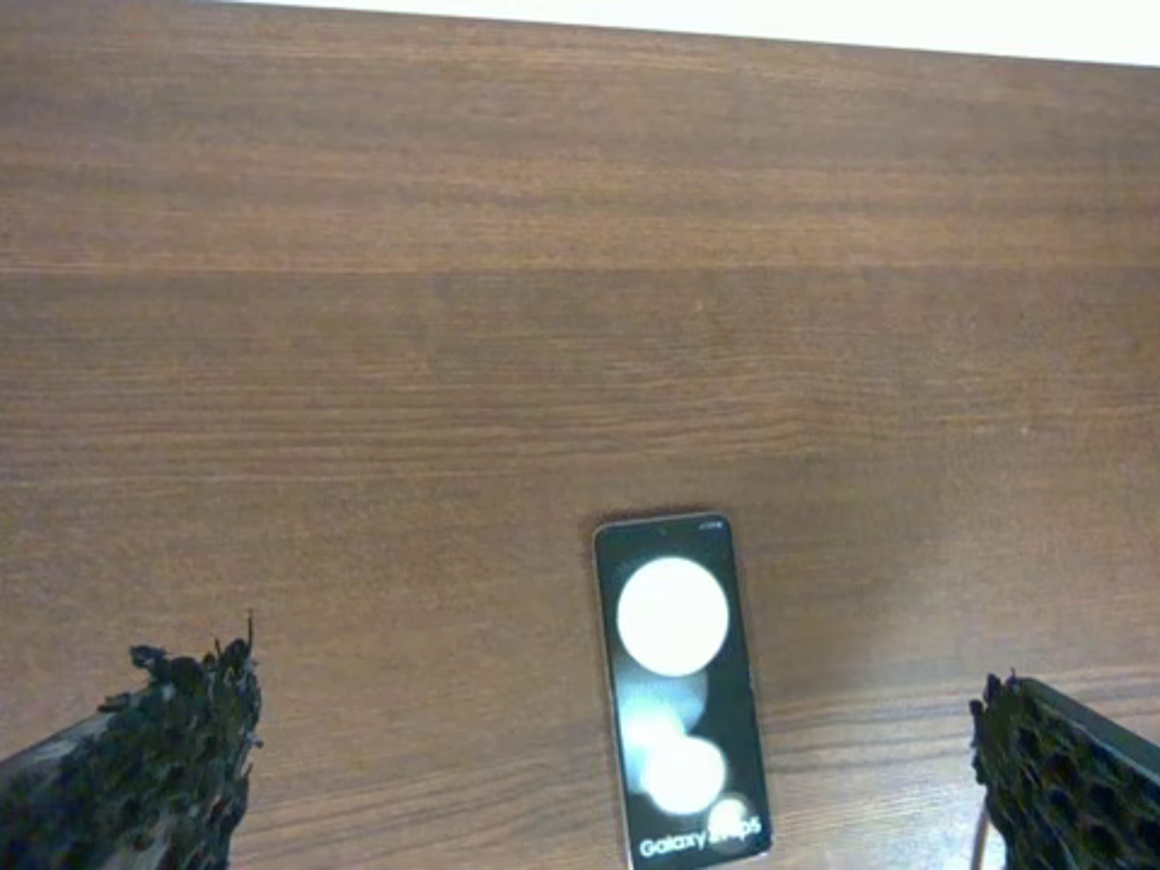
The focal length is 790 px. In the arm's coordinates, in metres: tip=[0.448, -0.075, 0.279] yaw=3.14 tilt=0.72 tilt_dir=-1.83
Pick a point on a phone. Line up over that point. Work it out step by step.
Phone: at (675, 644)
Going straight down, the gripper lands at: (496, 644)
Offset right in the image: about 0.086 m
Offset up in the image: about 0.001 m
Image right, in the arm's axes = (cos(yaw), sin(yaw)) = (cos(3.14), sin(3.14)) = (-1.000, 0.002)
Image up, in the arm's axes = (-sin(yaw), cos(yaw)) = (-0.002, -1.000)
Move = offset right * image right + offset up * image up = 0.086 * (-1.000, 0.002) + 0.001 * (-0.002, -1.000) = (-0.086, -0.001) m
Goal = tip + move = (0.448, -0.075) + (-0.086, -0.001) = (0.362, -0.076) m
Distance to move = sqrt((-0.086)^2 + (-0.001)^2) = 0.086 m
Lined up before moving (within 0.02 m)? 0.086 >= 0.02, so no
